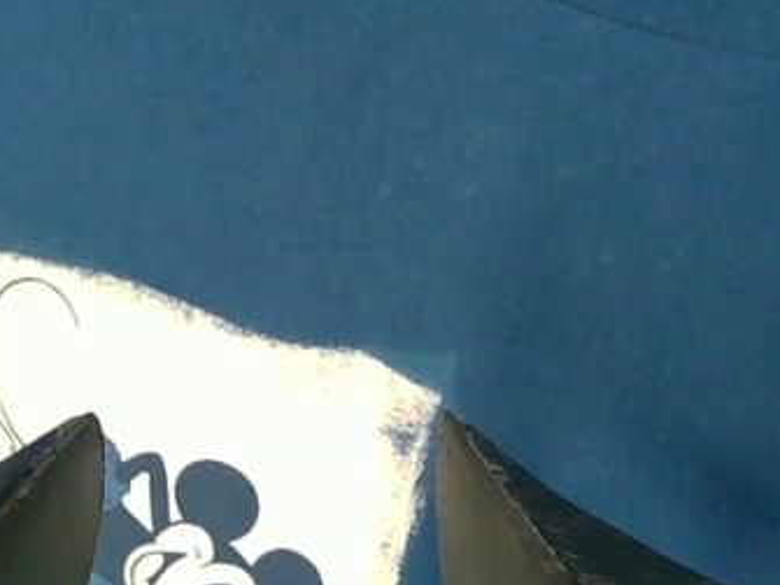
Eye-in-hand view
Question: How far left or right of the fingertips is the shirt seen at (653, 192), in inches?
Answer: It's 3.3 inches right.

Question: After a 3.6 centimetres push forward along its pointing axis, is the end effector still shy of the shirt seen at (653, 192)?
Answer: Yes.

